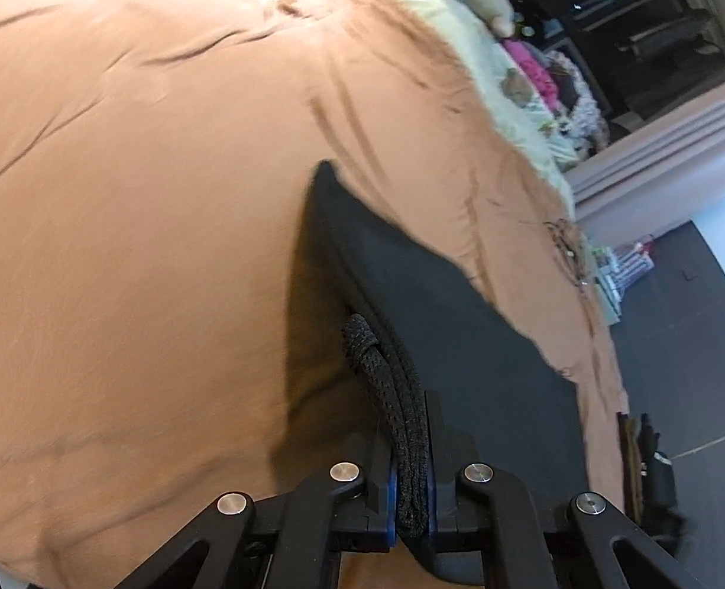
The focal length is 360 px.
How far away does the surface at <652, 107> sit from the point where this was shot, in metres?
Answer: 1.328 m
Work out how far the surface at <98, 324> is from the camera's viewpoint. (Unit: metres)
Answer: 0.132 m
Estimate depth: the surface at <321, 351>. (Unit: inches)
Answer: 8.5 in
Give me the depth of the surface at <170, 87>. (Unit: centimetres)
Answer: 21.3 cm
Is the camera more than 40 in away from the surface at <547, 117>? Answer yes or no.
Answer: Yes
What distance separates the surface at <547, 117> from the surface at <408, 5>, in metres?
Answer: 1.089 m
